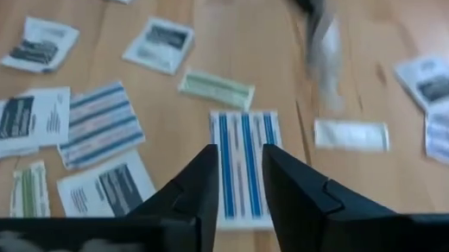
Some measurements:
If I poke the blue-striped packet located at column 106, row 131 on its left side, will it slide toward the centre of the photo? yes
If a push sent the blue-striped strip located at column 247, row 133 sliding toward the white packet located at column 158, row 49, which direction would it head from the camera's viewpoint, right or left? left
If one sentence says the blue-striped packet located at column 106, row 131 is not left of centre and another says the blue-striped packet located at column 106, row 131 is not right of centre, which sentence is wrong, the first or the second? the first
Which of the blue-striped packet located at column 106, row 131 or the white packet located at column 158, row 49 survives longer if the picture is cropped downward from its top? the blue-striped packet
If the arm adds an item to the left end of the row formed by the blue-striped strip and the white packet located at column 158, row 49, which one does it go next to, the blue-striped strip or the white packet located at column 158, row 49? the white packet
